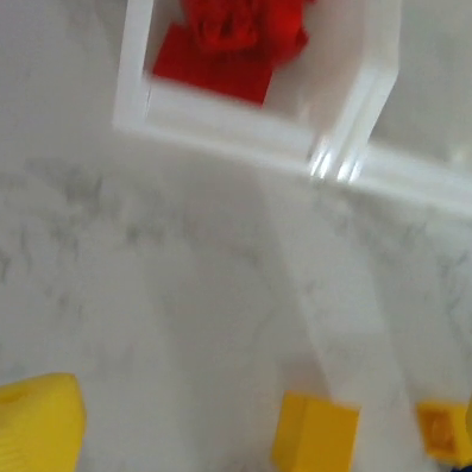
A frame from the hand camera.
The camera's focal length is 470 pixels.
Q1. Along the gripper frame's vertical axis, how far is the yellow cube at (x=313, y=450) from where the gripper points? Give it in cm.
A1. The gripper should go 12.6 cm down.

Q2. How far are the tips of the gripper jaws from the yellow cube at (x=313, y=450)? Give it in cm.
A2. approx 15.3 cm

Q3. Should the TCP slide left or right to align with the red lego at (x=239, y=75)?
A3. Hmm, left.

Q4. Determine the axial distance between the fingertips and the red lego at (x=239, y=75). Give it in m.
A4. About 0.214 m.

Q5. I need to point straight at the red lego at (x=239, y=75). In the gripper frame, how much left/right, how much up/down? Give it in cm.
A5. Go 2.3 cm left and 3.1 cm up.

